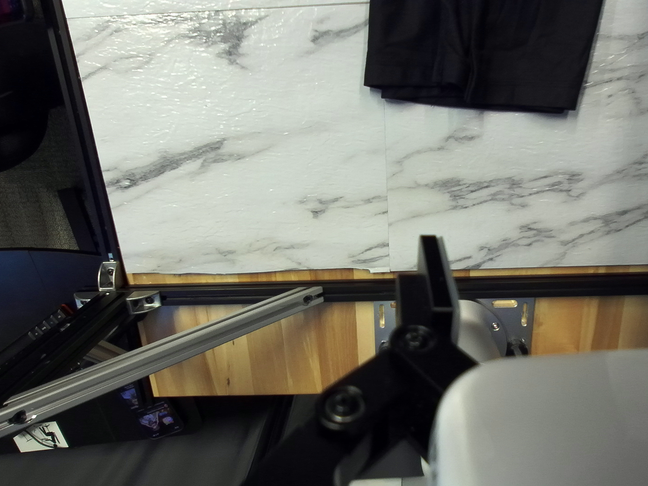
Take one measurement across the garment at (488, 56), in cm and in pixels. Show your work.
Real size ≈ 20.8 cm
Edge pixels: (366, 56), (588, 56)
Apparent size = 588 − 366 = 222 px
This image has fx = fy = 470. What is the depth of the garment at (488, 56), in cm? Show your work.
Depth = focal length × real size ÷ apparent size = 470 × 20.8 ÷ 222 = 44.0 cm
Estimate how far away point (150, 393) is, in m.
0.620
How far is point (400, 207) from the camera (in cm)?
51.4
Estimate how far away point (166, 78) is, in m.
0.476
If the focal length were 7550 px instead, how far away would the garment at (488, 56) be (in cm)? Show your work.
Depth = focal length × real size ÷ apparent size = 7550 × 20.8 ÷ 222 = 707.4 cm
